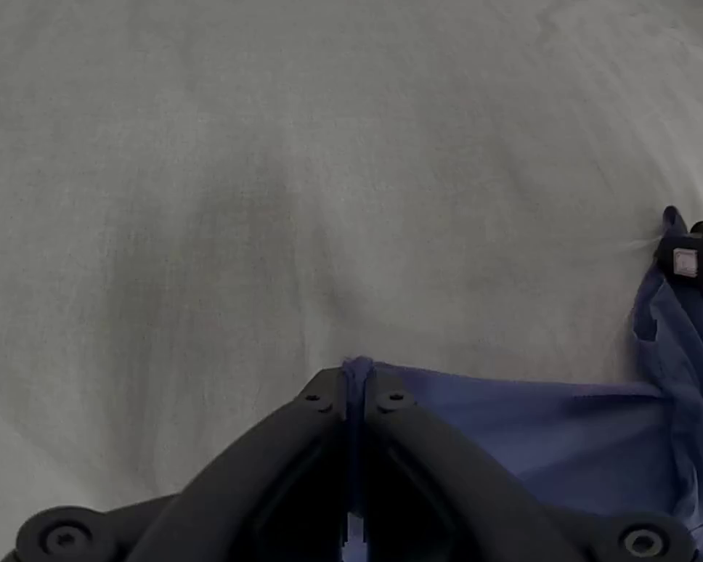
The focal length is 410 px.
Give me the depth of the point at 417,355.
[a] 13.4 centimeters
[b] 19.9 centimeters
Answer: b
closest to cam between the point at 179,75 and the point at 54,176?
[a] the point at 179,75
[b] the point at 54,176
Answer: b
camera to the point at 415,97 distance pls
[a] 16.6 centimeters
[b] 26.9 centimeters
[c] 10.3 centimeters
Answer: b
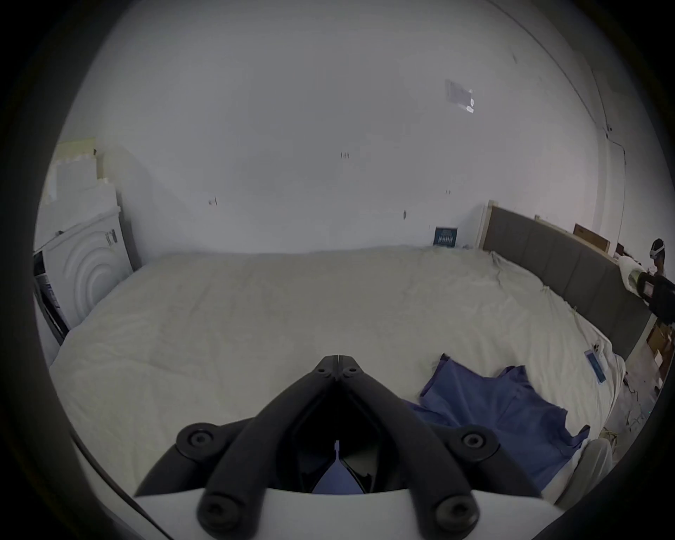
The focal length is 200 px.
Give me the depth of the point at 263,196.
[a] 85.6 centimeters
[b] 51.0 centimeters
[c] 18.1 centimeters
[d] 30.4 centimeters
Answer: a
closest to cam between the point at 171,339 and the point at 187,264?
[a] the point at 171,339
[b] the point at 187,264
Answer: a
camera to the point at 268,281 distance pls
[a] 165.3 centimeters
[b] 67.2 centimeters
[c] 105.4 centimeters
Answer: b
